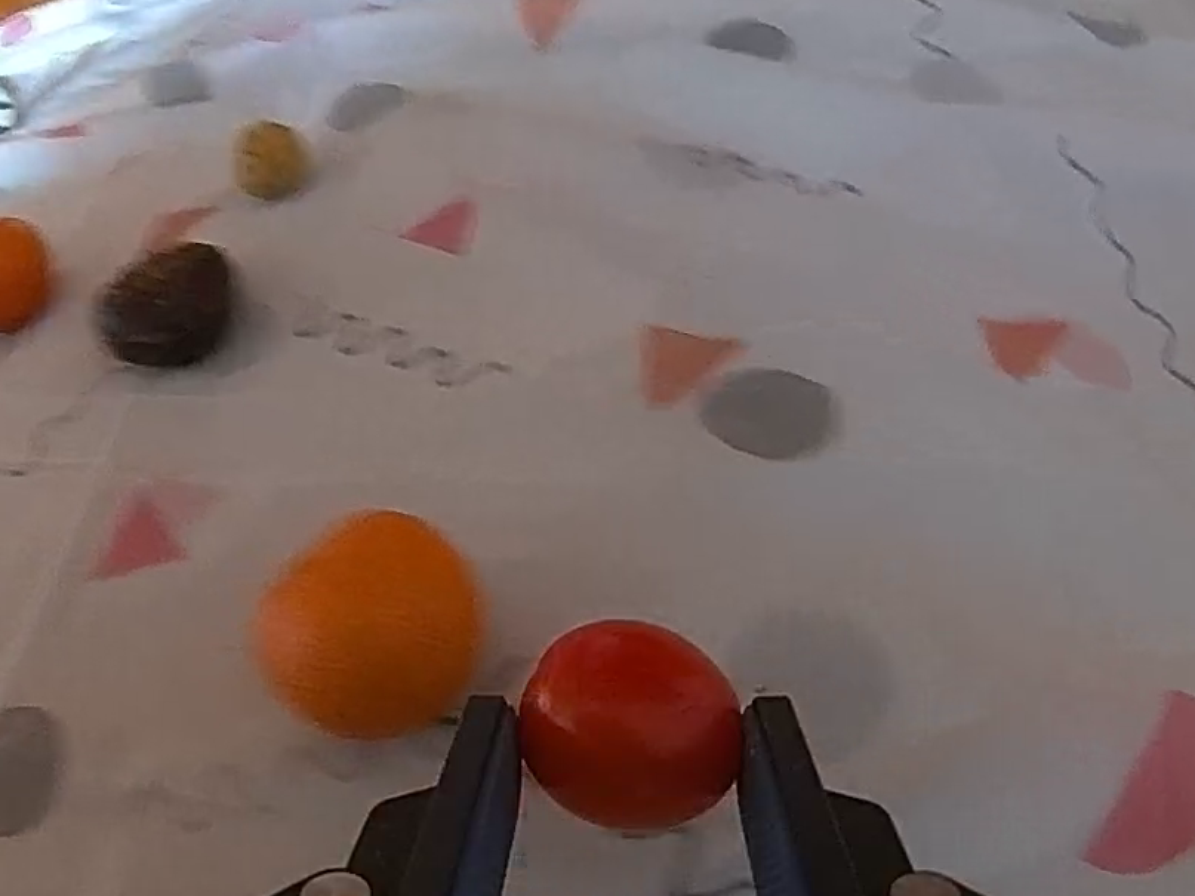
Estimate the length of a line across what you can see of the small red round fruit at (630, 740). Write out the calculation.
Actual span: about 2.8 cm
Opposite edges: (630, 621), (630, 831)
Apparent span = 831 - 621 = 210 px
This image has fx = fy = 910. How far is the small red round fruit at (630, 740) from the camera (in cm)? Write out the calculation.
Distance = focal length * actual span / apparent span = 910 * 2.8 / 210 = 12.1 cm
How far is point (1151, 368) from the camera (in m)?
0.196
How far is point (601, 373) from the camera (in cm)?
21.4
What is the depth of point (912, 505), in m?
0.181
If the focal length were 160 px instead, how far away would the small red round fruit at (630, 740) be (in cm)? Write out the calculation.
Distance = focal length * actual span / apparent span = 160 * 2.8 / 210 = 2.1 cm
